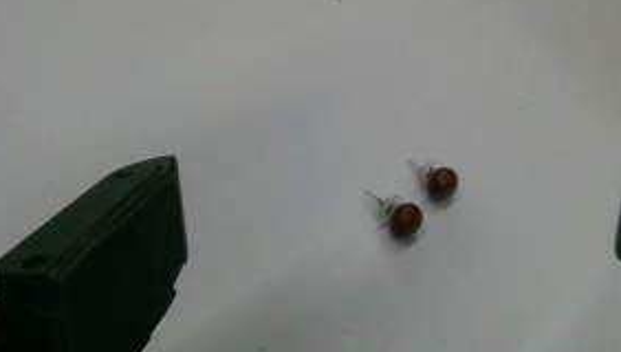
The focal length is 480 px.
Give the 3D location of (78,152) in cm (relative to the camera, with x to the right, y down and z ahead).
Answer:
(-7.7, -0.8, 16.5)

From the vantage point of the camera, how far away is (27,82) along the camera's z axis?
0.603 feet

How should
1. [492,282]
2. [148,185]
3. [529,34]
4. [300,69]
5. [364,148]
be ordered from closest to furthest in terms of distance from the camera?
[148,185]
[492,282]
[364,148]
[300,69]
[529,34]

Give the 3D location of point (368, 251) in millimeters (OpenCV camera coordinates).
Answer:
(18, 23, 147)

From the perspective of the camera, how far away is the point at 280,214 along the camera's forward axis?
0.154 meters

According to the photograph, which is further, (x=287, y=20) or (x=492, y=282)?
(x=287, y=20)

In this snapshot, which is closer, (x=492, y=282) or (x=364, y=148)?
(x=492, y=282)

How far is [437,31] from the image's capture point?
0.215 metres

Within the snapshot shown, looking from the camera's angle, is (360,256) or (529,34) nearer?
(360,256)

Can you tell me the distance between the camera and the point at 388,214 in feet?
0.491

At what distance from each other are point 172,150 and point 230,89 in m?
0.035

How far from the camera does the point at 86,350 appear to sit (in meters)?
0.067

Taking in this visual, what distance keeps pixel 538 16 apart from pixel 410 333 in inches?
7.04

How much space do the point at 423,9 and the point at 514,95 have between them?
0.215ft

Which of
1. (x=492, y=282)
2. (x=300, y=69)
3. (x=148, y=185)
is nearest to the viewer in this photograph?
(x=148, y=185)

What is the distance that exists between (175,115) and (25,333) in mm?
123

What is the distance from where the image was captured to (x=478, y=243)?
0.150 metres

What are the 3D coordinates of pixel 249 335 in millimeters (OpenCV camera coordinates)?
(-16, 42, 131)

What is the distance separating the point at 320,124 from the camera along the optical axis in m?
0.177

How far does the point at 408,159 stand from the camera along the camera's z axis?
0.554 feet

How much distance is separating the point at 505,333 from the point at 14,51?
0.203m

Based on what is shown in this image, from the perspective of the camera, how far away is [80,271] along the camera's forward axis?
0.064 m
